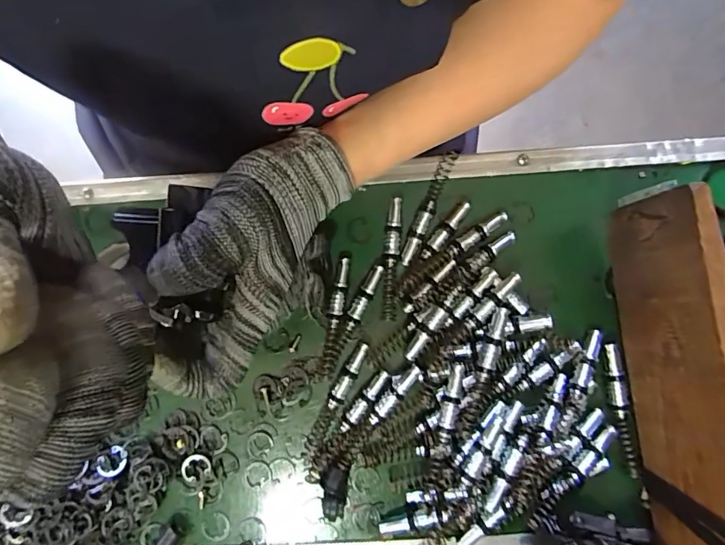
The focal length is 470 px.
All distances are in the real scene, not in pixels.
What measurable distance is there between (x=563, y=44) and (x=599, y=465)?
0.26m

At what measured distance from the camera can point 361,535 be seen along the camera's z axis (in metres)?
0.32

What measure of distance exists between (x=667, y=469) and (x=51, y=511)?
38.4 centimetres

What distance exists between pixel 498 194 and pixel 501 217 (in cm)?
2.0

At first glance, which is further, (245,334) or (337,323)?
(337,323)

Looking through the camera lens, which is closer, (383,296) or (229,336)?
(229,336)

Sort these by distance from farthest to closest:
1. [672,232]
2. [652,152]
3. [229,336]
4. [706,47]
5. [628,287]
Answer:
[706,47], [652,152], [628,287], [672,232], [229,336]

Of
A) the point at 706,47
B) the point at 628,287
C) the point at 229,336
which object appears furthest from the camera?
the point at 706,47

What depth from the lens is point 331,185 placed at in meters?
0.24

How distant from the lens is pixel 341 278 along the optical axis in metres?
0.33

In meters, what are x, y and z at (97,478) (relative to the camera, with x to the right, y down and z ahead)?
(-0.177, 0.137, 0.314)

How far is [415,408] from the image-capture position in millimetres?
322

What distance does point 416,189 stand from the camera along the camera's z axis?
34.4 cm

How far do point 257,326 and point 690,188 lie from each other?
0.741ft

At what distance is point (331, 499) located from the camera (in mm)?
310

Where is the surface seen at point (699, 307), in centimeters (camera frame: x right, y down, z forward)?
(16.9, 1.8, 24.4)

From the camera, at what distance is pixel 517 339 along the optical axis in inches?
12.71

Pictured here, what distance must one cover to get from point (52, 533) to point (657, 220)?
422 mm

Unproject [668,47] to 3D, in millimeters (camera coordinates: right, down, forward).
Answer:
(768, -566, 1199)

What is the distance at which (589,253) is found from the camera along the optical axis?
13.31 inches

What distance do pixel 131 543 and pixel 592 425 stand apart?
318 millimetres

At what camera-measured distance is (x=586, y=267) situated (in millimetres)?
336

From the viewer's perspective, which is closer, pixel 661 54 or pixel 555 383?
pixel 555 383
